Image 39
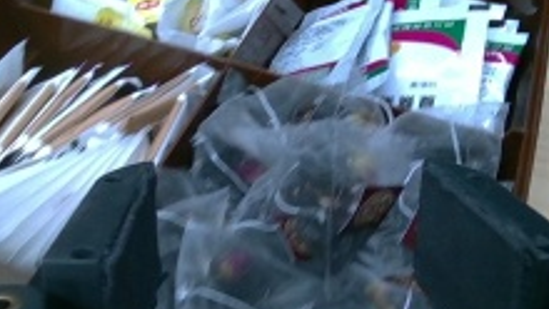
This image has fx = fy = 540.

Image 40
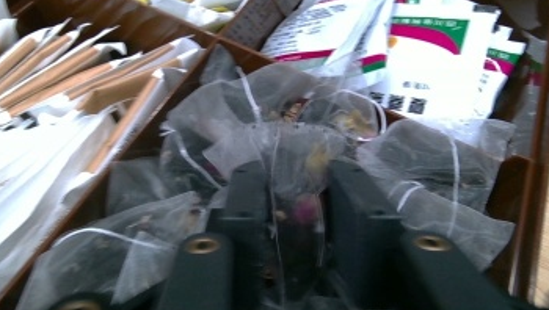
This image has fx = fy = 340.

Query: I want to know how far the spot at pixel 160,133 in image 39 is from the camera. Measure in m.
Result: 0.220 metres
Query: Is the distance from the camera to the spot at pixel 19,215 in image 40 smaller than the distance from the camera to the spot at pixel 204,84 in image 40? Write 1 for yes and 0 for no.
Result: 1
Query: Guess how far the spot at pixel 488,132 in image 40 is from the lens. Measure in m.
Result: 0.125 metres
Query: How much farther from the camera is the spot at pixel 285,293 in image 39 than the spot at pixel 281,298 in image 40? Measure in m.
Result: 0.096 metres
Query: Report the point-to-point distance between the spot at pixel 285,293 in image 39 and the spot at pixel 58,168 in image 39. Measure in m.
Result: 0.101 metres
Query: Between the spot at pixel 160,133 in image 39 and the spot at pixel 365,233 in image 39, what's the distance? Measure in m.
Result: 0.091 metres
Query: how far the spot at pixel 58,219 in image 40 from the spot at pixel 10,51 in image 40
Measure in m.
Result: 0.095 metres
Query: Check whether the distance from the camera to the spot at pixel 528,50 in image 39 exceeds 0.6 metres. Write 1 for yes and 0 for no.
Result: 0
